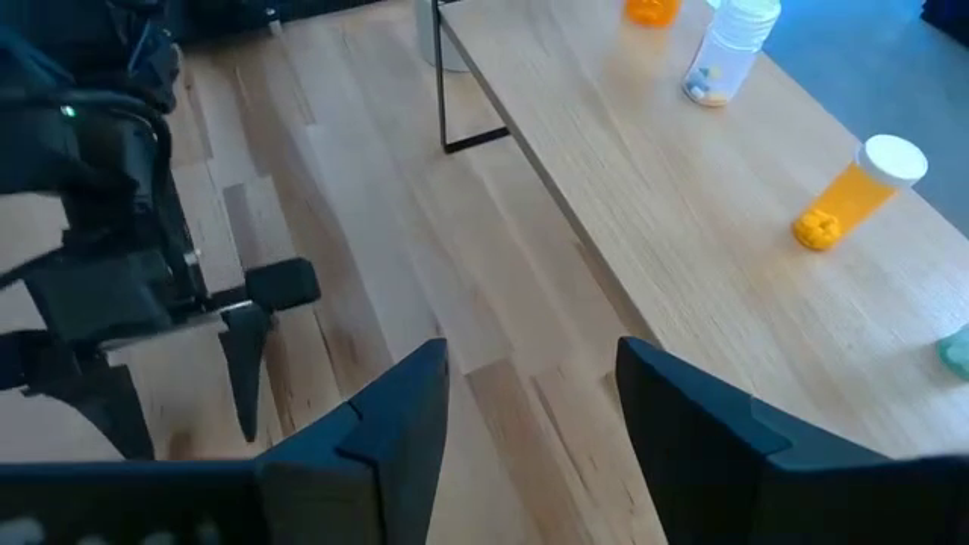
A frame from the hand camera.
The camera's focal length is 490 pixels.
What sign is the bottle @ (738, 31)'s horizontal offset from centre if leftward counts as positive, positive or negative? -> negative
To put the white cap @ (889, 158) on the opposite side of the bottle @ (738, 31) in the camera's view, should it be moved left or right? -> left
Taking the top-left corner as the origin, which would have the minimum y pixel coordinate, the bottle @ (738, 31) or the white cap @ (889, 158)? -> the bottle
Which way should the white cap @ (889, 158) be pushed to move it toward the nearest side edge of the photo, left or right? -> right
